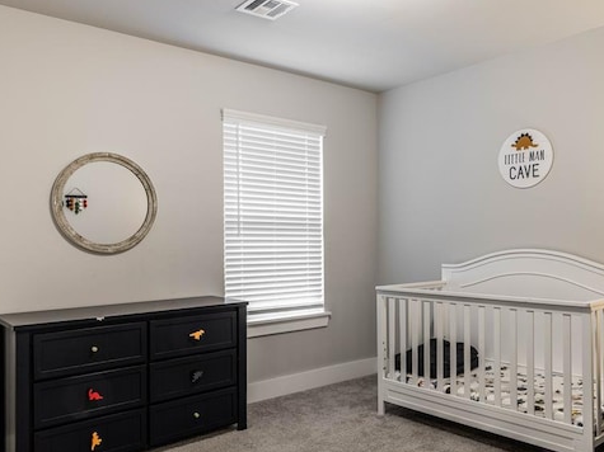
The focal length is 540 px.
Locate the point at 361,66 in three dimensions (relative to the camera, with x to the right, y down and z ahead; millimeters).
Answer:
(431, -1141, 3839)

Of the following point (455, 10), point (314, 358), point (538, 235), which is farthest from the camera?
point (314, 358)

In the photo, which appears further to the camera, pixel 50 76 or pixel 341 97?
pixel 341 97

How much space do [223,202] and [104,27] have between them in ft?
4.15

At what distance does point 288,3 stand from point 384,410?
252 cm

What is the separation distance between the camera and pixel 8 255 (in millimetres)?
2921

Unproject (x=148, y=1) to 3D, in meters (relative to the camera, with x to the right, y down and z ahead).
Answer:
(-0.79, -1.16, 2.85)

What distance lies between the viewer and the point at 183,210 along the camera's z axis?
3534 mm

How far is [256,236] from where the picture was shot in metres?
3.85

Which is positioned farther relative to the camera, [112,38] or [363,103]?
[363,103]

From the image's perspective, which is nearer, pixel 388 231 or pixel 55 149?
pixel 55 149

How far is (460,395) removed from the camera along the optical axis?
2980 mm

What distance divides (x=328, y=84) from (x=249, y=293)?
1.77m

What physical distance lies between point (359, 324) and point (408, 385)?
120cm

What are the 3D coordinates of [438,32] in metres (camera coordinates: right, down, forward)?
(0.82, -1.16, 3.19)

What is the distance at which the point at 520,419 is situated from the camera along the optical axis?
105 inches

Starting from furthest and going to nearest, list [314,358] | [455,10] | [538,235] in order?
[314,358]
[538,235]
[455,10]

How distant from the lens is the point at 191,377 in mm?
3040

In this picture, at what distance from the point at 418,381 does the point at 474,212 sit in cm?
130

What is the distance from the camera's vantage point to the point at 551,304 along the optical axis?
252cm

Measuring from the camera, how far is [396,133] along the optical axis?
441cm

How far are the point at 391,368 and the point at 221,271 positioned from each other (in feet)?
4.29

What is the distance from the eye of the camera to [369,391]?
395cm
